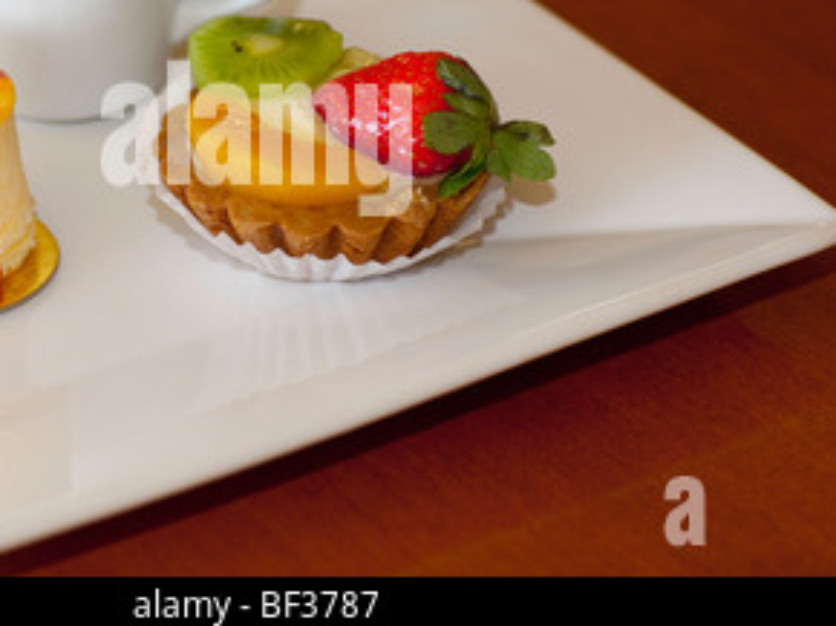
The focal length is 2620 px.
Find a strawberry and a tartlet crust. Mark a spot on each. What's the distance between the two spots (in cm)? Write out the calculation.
Strawberry: pixel (430, 122), depth ≈ 54.8 cm
Tartlet crust: pixel (315, 217), depth ≈ 55.1 cm
Offset in the image plane ≈ 3.1 cm
Depth offset = 55.1 − 54.8 = 0.3 cm
Straight-line distance = √(offset in the image plane² + depth offset²) = √(3.1² + 0.3²) = 3.1 cm
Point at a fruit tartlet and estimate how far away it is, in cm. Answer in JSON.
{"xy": [335, 148], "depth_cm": 55.7}
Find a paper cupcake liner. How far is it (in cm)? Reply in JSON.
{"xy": [304, 263], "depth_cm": 55.3}
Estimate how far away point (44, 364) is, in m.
0.539
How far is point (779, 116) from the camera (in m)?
0.641
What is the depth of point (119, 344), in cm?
54.6
